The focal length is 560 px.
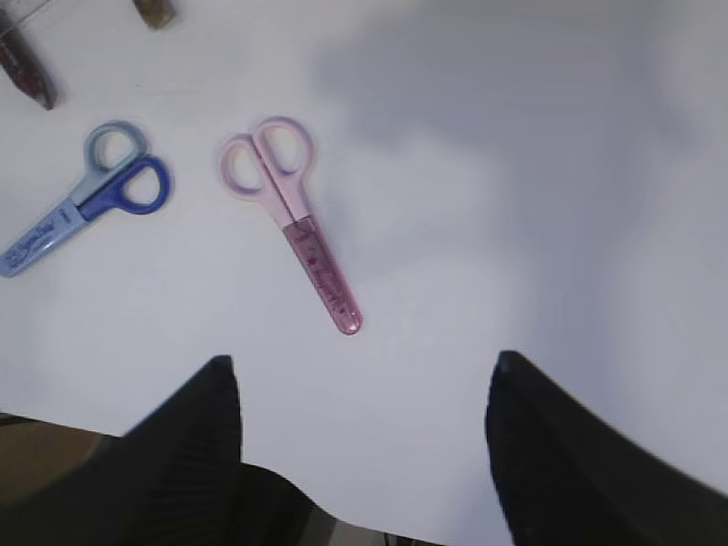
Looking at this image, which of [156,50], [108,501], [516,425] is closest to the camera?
[108,501]

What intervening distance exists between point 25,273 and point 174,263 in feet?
0.315

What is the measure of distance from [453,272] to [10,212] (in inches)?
10.22

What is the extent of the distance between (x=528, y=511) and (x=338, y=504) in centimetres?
26.0

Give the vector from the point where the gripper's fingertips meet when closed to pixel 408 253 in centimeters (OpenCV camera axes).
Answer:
(2.4, -2.5, 17.6)

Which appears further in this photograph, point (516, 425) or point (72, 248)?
point (72, 248)

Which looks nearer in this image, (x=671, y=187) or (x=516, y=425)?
(x=516, y=425)

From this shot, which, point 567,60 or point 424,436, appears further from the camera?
point 424,436

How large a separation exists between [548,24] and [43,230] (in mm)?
292

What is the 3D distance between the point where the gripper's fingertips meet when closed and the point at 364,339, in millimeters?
190

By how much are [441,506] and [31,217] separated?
0.953 feet

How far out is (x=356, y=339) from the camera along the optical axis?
311 mm

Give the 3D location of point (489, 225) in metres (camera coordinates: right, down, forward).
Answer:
(0.063, -0.013, 0.288)

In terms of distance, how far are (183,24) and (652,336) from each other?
291mm

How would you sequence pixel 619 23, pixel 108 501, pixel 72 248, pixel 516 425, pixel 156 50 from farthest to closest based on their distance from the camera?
pixel 72 248 → pixel 156 50 → pixel 619 23 → pixel 516 425 → pixel 108 501

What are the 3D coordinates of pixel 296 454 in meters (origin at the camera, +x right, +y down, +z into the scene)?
(-0.041, 0.119, 0.329)

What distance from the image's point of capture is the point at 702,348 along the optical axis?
11.09 inches

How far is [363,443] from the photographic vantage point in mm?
321

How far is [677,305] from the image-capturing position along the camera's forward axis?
28.0 centimetres

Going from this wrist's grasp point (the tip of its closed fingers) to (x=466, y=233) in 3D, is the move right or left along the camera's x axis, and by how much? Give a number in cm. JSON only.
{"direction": "right", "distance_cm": 5.3}

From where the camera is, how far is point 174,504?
0.268 ft

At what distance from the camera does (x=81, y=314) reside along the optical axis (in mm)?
336

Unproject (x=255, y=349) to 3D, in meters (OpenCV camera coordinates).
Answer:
(-0.064, 0.057, 0.322)

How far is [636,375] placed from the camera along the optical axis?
289mm

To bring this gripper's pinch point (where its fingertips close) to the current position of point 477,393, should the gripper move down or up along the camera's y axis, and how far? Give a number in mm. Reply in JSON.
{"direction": "down", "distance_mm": 52}

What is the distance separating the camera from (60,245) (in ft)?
1.082

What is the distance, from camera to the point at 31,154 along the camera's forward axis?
322mm
